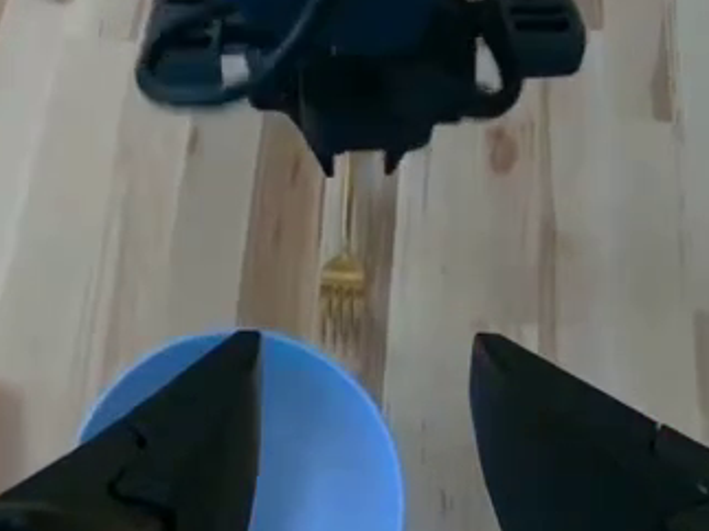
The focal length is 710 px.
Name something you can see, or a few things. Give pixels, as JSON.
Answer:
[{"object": "bowl", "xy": [264, 470]}]

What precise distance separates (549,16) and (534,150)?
213mm

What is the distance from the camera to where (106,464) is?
0.066 m

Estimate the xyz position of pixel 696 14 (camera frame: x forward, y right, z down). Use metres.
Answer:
(0.508, 0.241, -0.178)

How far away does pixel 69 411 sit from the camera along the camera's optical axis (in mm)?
384

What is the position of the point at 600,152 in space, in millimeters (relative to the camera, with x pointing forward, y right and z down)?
(466, 158, -73)

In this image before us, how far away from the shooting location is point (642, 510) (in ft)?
0.210

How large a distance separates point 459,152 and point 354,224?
0.085 m

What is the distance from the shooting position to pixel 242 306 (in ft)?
1.350

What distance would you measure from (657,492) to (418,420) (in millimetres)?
347

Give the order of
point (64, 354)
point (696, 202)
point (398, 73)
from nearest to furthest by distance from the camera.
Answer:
point (398, 73)
point (64, 354)
point (696, 202)

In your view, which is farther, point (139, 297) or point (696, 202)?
point (696, 202)

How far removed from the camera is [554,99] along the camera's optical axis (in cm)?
47.4

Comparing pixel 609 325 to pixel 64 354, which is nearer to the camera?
pixel 64 354

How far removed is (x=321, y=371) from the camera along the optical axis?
0.347 meters

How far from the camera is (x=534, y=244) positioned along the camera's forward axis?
44.2 centimetres

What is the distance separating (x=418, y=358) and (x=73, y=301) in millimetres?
201

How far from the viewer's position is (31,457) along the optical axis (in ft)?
1.224
